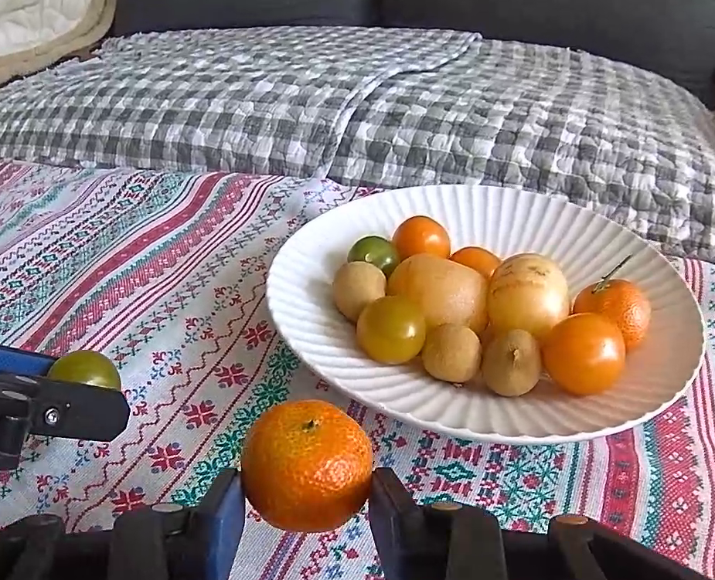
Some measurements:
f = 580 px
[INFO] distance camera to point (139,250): 364 millimeters
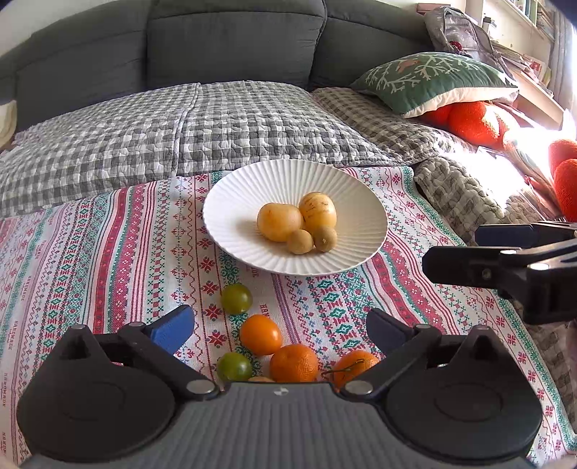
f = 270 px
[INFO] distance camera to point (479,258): 94 millimeters
